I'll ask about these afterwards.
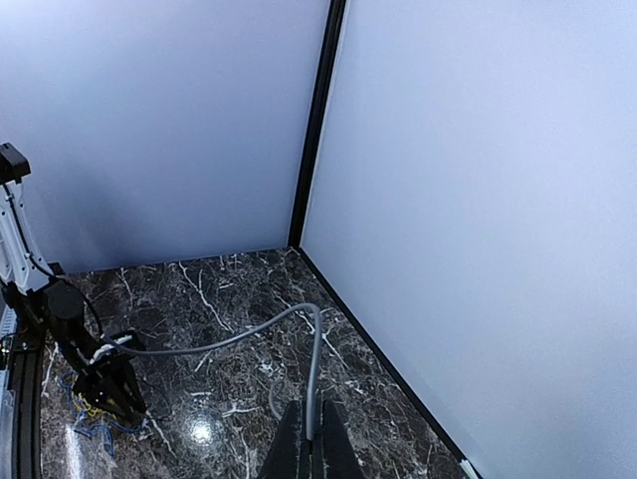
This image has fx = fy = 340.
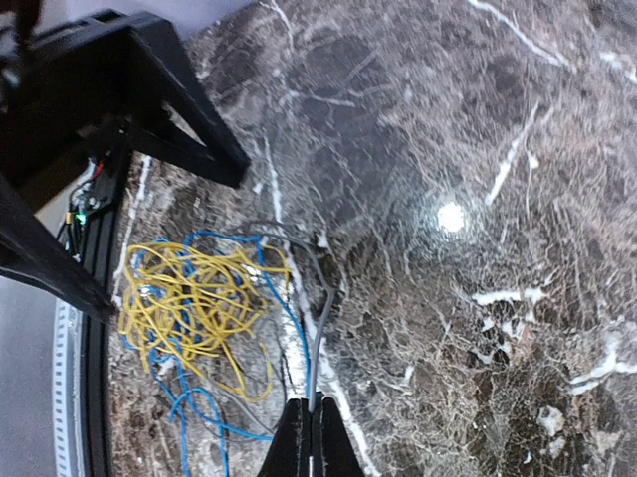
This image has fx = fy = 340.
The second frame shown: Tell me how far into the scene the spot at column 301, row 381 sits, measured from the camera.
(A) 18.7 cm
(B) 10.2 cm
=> (A) 18.7 cm
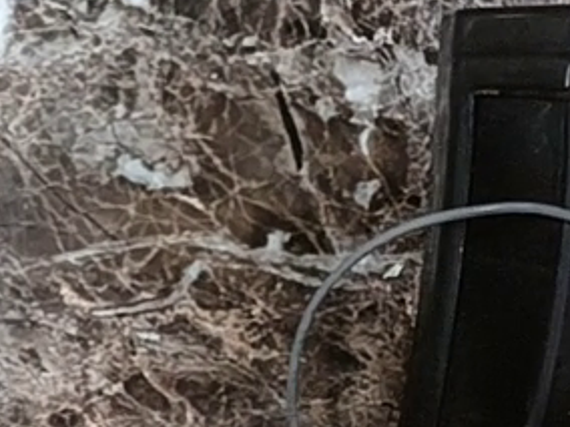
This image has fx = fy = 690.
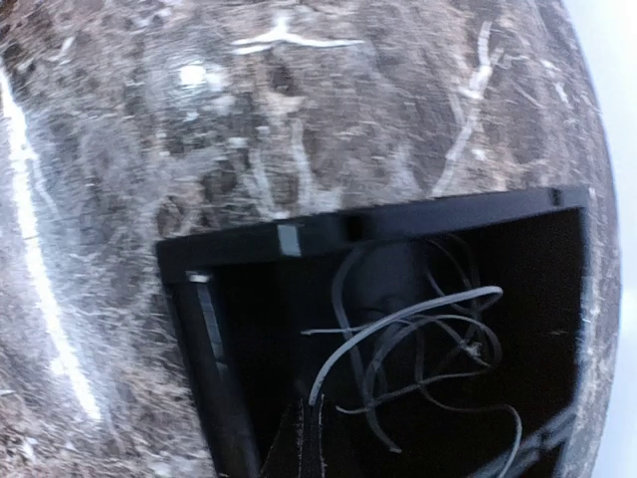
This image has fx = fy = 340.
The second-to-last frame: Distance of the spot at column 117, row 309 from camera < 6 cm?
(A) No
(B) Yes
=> (A) No
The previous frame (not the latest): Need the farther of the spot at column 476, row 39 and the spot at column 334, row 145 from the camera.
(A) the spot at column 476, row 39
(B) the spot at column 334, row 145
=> (B) the spot at column 334, row 145
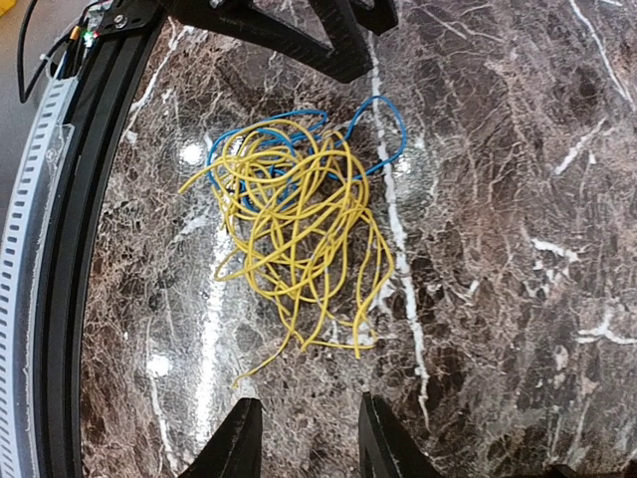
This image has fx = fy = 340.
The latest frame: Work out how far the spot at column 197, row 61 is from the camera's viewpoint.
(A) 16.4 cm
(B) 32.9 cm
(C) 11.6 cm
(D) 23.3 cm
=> (D) 23.3 cm
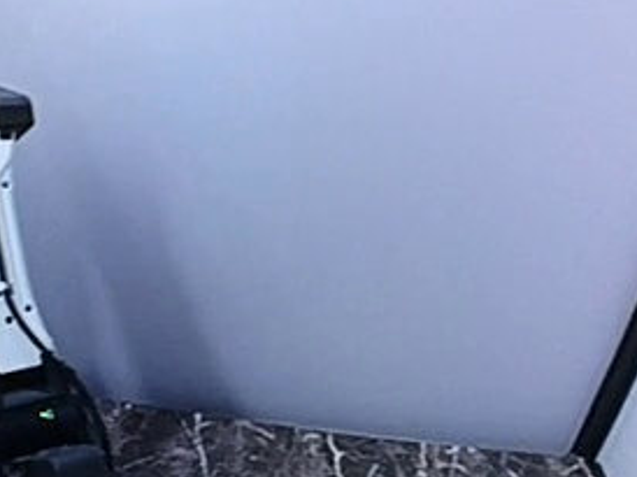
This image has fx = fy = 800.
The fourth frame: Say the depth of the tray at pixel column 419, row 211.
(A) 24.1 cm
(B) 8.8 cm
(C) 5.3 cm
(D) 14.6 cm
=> (B) 8.8 cm
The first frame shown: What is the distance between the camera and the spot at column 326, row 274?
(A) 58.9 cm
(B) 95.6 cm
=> (B) 95.6 cm
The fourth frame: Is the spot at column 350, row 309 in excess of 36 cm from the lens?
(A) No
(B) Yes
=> (A) No
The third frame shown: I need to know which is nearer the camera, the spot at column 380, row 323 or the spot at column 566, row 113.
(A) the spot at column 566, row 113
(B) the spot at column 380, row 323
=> (A) the spot at column 566, row 113
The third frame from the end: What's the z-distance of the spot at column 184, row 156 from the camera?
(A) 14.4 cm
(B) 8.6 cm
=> (A) 14.4 cm
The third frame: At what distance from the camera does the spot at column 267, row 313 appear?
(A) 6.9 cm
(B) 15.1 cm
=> (B) 15.1 cm
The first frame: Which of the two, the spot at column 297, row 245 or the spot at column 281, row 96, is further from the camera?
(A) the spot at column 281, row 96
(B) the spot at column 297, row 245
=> (B) the spot at column 297, row 245
